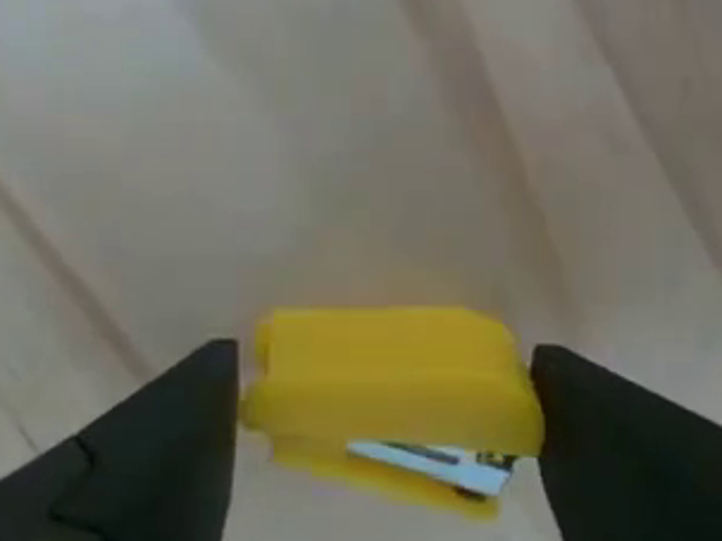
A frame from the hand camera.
Which one is closer to the lens, the surface at [692, 341] or the small yellow stapler at pixel [389, 382], in this image?
[a] the surface at [692, 341] [b] the small yellow stapler at pixel [389, 382]
[b] the small yellow stapler at pixel [389, 382]
Find the distance between the surface at [291, 282] and the camera.
[a] 0.11 metres [b] 0.01 metres [c] 0.05 metres [d] 0.03 metres
[a] 0.11 metres
What's the camera's distance to the surface at [370, 525]?
[a] 0.08 metres [b] 0.12 metres
[b] 0.12 metres
Depth difference? the surface at [515, 494] vs. the surface at [315, 330]. (Unit: m)
0.02 metres
depth from camera for the surface at [449, 325]
[a] 0.03 metres [b] 0.10 metres [c] 0.18 metres [d] 0.06 metres
[b] 0.10 metres
Checking: how far is the surface at [611, 175] from my camera right now?
[a] 0.25 metres [b] 0.16 metres [c] 0.11 metres [d] 0.07 metres
[c] 0.11 metres
How far apart are the surface at [370, 525] and the small yellow stapler at pixel [389, 382] in real space, point to point?
[a] 0.02 metres [b] 0.04 metres
[b] 0.04 metres
